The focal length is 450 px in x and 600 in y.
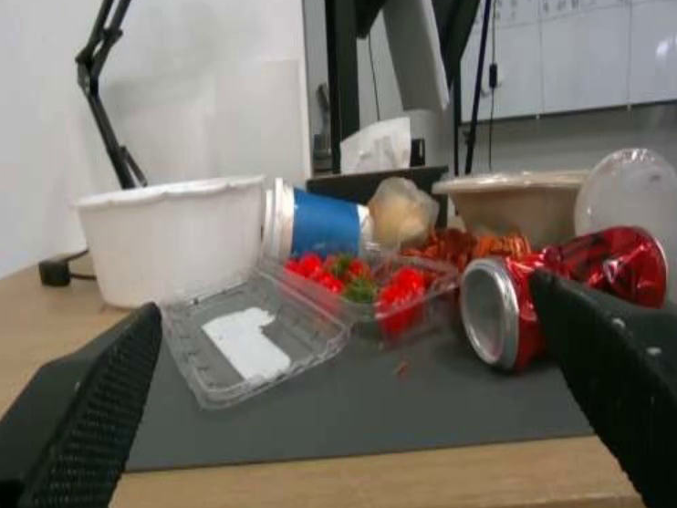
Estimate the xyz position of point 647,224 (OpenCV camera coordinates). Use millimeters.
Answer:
(244, -17, 369)

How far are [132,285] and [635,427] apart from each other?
1.535 ft

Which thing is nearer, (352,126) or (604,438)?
(604,438)

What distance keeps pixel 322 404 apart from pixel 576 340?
0.590ft

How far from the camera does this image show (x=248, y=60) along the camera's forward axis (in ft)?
2.617

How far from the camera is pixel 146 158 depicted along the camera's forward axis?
809 millimetres

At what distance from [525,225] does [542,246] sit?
1.08 inches

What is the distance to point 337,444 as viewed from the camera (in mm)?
230

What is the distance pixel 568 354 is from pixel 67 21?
36.27 inches

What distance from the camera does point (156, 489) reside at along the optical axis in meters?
0.206

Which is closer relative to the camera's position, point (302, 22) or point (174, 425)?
point (174, 425)

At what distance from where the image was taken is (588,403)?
0.103m

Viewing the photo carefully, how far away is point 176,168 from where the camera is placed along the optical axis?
814mm

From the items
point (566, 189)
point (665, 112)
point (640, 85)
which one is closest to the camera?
point (566, 189)

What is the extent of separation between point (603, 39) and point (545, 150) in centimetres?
58.0

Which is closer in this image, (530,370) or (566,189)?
(530,370)

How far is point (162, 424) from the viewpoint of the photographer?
25.4cm

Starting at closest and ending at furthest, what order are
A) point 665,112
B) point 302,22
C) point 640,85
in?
point 302,22 < point 640,85 < point 665,112

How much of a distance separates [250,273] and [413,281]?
218 mm

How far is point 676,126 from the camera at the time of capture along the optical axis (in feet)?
9.791

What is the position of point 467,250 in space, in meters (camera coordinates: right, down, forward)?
(0.138, -0.002, 0.489)

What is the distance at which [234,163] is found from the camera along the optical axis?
0.791 meters

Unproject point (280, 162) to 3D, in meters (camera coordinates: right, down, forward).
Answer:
(-0.102, -0.120, 0.789)
